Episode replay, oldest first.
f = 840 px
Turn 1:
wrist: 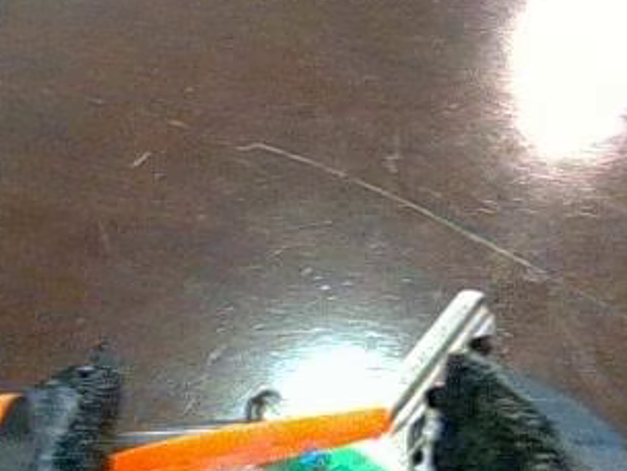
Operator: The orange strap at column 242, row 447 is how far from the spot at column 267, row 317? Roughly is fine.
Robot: approx. 2 centimeters
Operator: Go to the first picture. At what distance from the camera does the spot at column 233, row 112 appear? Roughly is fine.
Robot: approx. 16 centimeters
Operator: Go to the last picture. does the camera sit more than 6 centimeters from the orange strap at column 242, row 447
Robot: yes
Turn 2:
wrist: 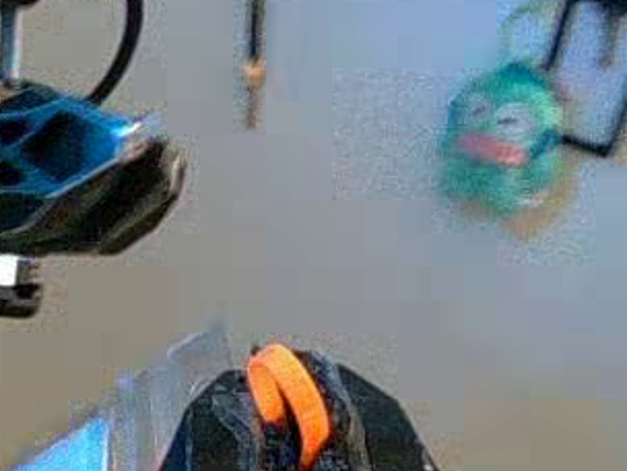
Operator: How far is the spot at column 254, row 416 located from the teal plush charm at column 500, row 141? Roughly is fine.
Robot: approx. 53 centimeters
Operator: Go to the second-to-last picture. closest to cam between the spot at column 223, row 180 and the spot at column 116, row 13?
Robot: the spot at column 223, row 180
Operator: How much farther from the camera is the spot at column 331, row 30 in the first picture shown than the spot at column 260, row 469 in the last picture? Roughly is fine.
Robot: 11 centimeters
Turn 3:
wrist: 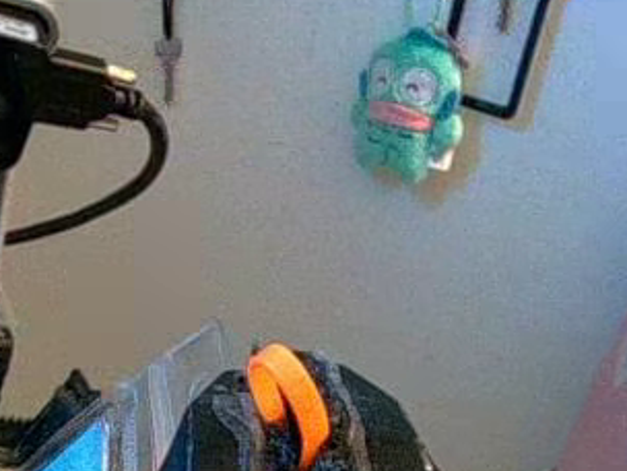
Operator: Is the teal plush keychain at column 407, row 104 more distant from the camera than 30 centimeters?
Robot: yes
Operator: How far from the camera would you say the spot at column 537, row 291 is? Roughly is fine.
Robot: approx. 58 centimeters
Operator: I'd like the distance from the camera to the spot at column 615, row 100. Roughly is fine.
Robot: approx. 53 centimeters
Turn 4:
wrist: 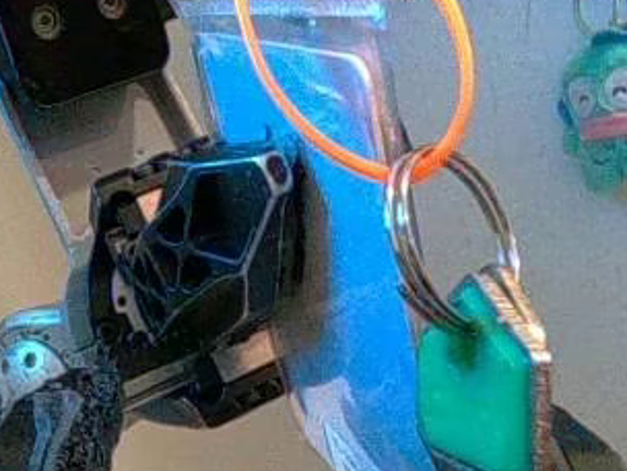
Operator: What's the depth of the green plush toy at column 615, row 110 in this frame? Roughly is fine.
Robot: approx. 52 centimeters
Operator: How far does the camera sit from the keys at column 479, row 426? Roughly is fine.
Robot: approx. 8 centimeters
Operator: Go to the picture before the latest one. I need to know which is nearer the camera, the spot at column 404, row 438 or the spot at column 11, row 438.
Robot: the spot at column 404, row 438
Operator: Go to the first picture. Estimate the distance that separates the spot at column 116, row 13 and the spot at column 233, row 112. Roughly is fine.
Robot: approx. 5 centimeters
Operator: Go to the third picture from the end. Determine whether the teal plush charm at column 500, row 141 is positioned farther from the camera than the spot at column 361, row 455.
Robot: yes
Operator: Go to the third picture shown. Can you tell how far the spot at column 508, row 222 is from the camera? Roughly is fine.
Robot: approx. 57 centimeters
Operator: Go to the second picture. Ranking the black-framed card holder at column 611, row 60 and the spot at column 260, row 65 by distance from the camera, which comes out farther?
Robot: the spot at column 260, row 65
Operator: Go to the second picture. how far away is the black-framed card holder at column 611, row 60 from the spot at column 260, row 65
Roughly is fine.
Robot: approx. 25 centimeters
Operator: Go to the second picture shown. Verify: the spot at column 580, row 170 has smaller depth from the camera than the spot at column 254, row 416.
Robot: no
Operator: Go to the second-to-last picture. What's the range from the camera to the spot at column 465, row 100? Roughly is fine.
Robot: approx. 56 centimeters
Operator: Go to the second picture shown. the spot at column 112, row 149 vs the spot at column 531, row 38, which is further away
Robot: the spot at column 531, row 38
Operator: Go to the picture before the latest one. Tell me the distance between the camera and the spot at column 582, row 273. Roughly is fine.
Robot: approx. 56 centimeters
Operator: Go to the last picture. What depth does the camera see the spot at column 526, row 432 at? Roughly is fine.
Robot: approx. 8 centimeters
